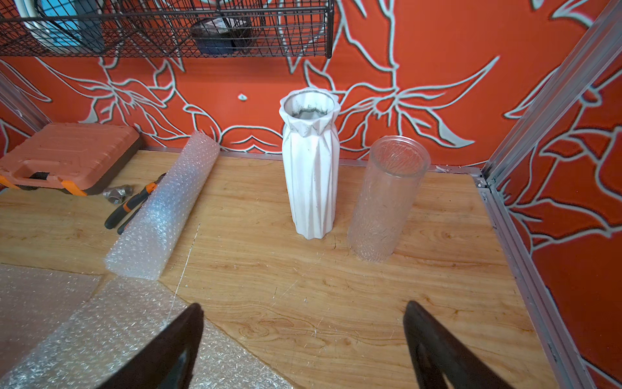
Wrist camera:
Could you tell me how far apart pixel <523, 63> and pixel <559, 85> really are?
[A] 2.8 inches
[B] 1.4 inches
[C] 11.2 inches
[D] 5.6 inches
A
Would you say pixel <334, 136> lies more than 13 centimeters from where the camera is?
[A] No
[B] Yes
B
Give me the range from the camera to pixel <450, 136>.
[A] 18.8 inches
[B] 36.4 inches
A
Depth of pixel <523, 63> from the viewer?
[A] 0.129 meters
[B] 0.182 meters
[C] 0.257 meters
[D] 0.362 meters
D
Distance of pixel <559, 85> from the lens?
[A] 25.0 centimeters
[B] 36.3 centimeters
B
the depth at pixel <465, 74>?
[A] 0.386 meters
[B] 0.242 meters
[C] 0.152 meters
A
